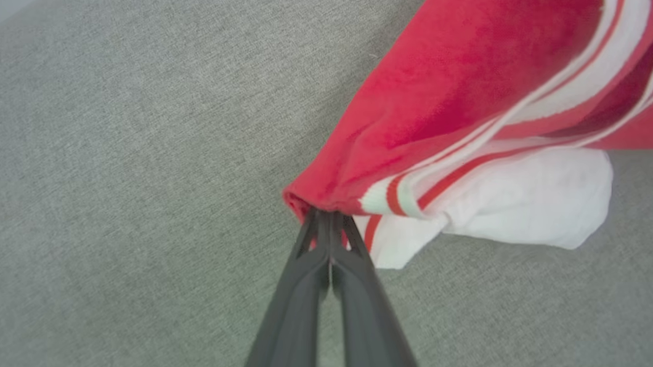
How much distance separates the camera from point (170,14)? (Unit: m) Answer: Point (170,14) sits about 0.187 m away.
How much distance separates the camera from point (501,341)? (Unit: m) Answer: Point (501,341) sits about 0.147 m away.
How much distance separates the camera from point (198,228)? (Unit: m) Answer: Point (198,228) sits about 0.160 m away.
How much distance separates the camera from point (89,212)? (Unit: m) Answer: Point (89,212) sits about 0.168 m away.
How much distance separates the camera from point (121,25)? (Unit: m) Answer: Point (121,25) sits about 0.191 m away.
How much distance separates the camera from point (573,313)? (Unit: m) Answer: Point (573,313) sits about 0.146 m away.
